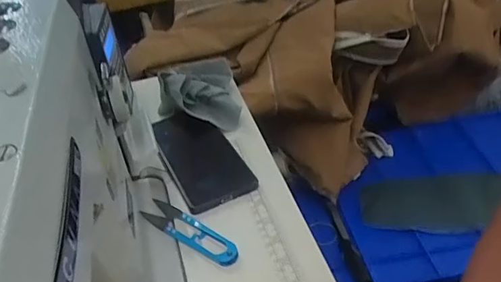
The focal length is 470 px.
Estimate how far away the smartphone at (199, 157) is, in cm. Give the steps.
Edges: (177, 112), (222, 203)
Real span parallel to the image plane: about 11.4 cm
Span in pixels = sqrt((222 - 177)^2 + (203 - 112)^2) = 102 px
Depth = focal length * real span / span in pixels = 470 * 11.4 / 102 = 52.5 cm
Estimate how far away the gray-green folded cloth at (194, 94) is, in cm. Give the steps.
Edges: (159, 106), (241, 106)
Real span parallel to the image plane: about 10.5 cm
Span in pixels = 241 - 159 = 82 px
Depth = focal length * real span / span in pixels = 470 * 10.5 / 82 = 60.2 cm
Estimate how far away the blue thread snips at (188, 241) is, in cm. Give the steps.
Edges: (140, 211), (230, 265)
Real span parallel to the image plane: about 10.0 cm
Span in pixels = sqrt((230 - 140)^2 + (265 - 211)^2) = 105 px
Depth = focal length * real span / span in pixels = 470 * 10.0 / 105 = 44.8 cm
